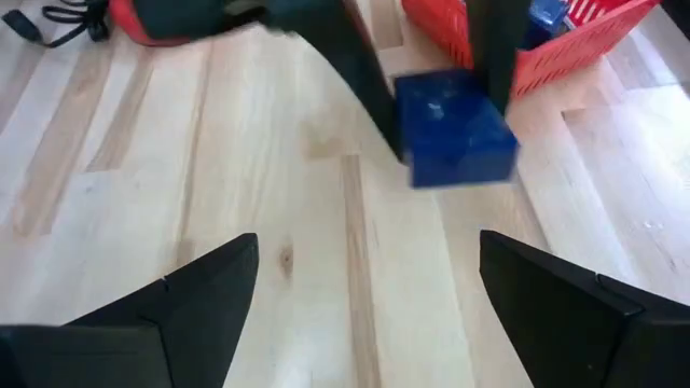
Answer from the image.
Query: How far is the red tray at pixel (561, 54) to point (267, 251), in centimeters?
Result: About 20.4 cm.
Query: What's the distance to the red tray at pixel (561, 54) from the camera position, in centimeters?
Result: I'd estimate 19.9 cm.
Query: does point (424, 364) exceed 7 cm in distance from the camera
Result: Yes
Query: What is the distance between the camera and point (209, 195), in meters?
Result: 0.237 m from the camera.
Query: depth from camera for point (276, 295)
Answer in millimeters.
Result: The depth is 197 mm.
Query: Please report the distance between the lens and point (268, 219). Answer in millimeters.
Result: Estimated at 221 mm.
